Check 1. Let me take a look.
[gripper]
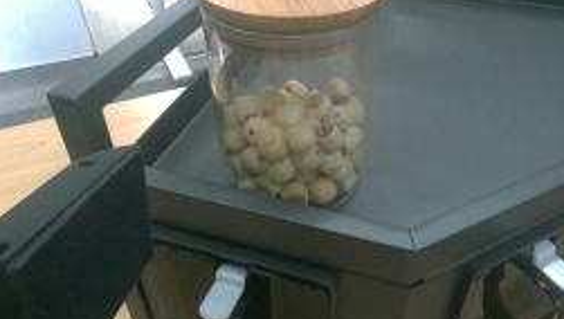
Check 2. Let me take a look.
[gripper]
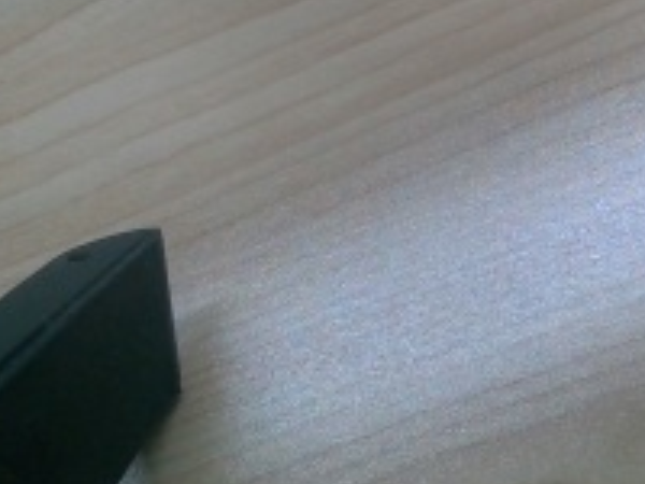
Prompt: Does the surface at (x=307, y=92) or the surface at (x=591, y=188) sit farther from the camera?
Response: the surface at (x=307, y=92)

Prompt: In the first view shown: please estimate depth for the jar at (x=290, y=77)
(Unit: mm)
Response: 154 millimetres

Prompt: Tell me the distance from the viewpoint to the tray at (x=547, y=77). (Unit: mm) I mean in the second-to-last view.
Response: 265 millimetres

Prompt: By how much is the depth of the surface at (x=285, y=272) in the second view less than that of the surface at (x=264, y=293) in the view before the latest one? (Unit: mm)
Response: 49 millimetres

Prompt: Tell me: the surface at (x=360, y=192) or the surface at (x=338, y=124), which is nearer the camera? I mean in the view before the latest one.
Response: the surface at (x=338, y=124)

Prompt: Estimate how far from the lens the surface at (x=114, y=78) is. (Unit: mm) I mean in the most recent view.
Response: 163 millimetres

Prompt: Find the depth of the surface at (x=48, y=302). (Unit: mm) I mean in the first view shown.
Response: 69 millimetres

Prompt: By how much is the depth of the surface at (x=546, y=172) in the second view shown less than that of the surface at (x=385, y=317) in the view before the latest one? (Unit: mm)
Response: 37 millimetres

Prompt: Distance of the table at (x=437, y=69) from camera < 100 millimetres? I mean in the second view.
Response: no

